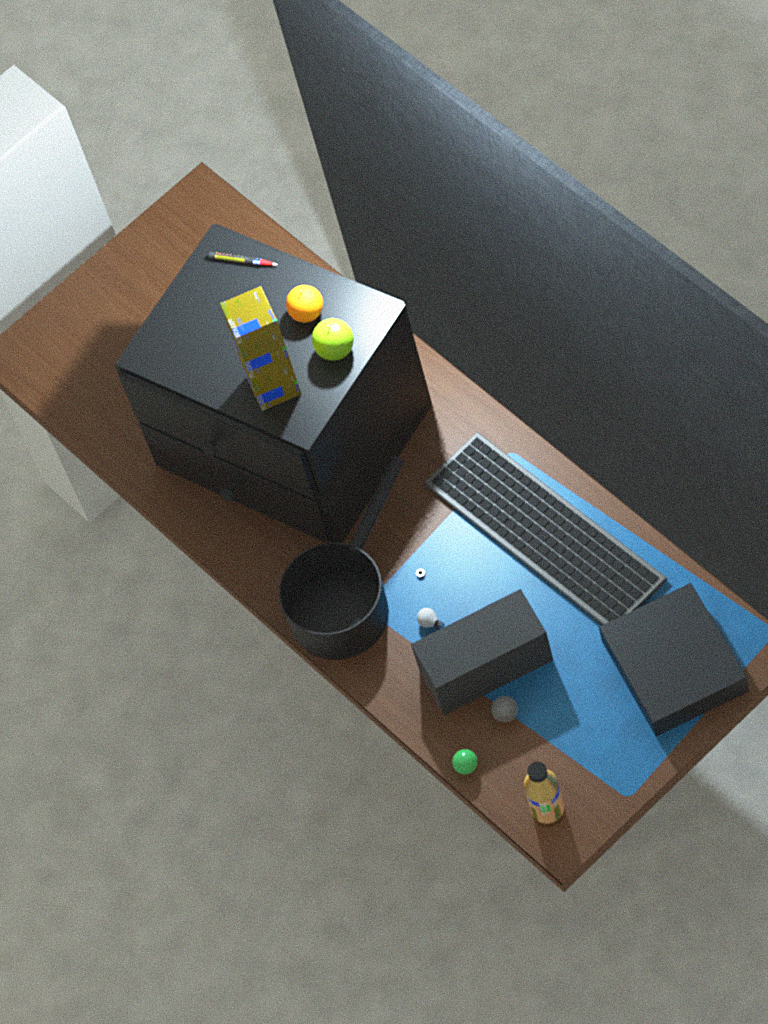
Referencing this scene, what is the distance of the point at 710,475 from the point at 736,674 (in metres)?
0.67

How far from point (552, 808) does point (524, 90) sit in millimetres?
2352

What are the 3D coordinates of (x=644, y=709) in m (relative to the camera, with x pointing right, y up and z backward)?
(0.412, -0.313, -5.316)

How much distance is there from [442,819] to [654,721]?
3.679ft

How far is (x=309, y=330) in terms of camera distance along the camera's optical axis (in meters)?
5.45

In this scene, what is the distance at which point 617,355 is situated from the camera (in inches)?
229.69

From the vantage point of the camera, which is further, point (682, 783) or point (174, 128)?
point (174, 128)

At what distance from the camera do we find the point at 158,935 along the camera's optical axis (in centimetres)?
631.4

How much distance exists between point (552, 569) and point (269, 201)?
185.8 cm

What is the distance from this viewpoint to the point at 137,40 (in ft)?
24.24

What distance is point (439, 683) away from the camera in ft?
17.50

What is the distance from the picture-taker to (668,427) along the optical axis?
19.325 ft

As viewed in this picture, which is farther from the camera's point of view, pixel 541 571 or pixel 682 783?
pixel 682 783

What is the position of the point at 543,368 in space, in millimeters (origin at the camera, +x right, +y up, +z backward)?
(294, 264, -6183)

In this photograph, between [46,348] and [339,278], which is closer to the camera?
[339,278]

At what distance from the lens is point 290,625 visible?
546.7 centimetres

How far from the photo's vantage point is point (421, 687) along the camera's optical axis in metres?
5.45
